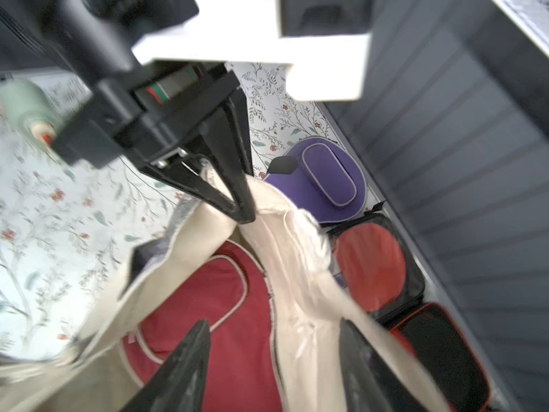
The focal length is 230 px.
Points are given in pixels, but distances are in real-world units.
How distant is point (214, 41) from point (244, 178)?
70mm

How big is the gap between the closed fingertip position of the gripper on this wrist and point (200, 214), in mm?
96

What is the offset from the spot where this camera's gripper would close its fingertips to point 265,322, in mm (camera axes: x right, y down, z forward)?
(-15, 108, 240)

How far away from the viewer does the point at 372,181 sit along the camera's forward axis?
1.875 ft

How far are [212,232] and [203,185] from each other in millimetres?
48

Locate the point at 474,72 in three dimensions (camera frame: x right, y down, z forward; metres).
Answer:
(0.307, -0.191, 0.347)

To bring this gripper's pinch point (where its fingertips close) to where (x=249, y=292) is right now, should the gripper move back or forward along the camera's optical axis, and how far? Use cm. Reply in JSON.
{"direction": "forward", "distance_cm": 25.0}

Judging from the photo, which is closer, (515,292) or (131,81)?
(131,81)

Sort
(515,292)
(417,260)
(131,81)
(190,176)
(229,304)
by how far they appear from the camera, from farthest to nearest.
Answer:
(417,260)
(515,292)
(229,304)
(190,176)
(131,81)

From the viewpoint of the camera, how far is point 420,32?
0.391 metres

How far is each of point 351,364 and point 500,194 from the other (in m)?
0.439

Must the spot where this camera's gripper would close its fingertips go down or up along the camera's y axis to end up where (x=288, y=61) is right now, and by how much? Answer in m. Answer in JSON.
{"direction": "up", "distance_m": 0.092}

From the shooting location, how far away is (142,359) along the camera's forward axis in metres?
0.291

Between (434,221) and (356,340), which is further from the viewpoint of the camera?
(434,221)

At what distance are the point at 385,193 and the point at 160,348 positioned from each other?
1.737 ft

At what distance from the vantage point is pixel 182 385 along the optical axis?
6.6cm

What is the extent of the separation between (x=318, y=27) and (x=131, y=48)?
2.85 inches

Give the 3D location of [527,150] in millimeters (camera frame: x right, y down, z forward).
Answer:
(361, -74, 323)

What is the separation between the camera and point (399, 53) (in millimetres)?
428

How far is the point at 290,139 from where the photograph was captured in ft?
1.819

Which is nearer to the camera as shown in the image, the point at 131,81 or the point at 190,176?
the point at 131,81

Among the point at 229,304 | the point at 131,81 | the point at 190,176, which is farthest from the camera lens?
the point at 229,304

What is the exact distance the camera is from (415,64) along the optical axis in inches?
16.30

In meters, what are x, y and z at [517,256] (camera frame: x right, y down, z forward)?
(0.396, 0.076, 0.370)

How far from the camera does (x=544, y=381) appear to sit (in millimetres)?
397

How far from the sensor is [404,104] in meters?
0.454

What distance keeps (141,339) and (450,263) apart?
560 millimetres
